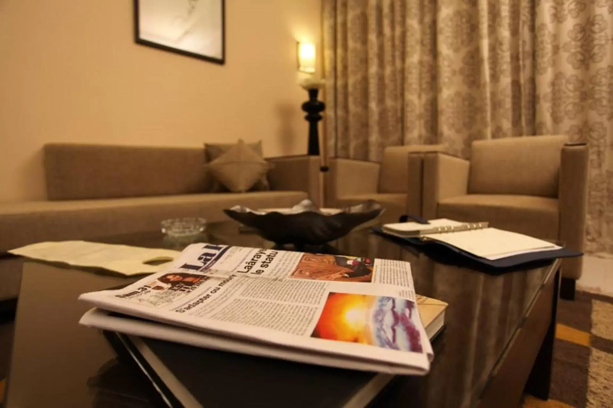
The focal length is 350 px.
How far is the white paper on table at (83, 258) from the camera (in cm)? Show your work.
Opposite edges: (10, 249), (169, 264)
Physical size ≈ 31.9 cm
Size in the image = √((169 − 10)² + (264 − 249)²) = 160 px
Distance from the camera = focal length × physical size / size in the image = 350 × 31.9 / 160 = 69.8 cm
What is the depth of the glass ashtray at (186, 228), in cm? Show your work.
Opposite edges: (160, 229), (206, 225)
Physical size ≈ 12.2 cm
Size in the image = √((206 − 160)² + (229 − 225)²) = 46 px
Distance from the camera = focal length × physical size / size in the image = 350 × 12.2 / 46 = 92.8 cm
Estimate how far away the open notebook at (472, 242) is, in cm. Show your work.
Opposite edges: (382, 225), (561, 247)
Physical size ≈ 39.8 cm
Size in the image = √((561 − 382)² + (247 − 225)²) = 180 px
Distance from the camera = focal length × physical size / size in the image = 350 × 39.8 / 180 = 77.4 cm
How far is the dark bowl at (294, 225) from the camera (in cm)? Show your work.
Opposite edges: (223, 211), (383, 211)
Physical size ≈ 33.8 cm
Size in the image = 383 − 223 = 160 px
Distance from the camera = focal length × physical size / size in the image = 350 × 33.8 / 160 = 73.9 cm
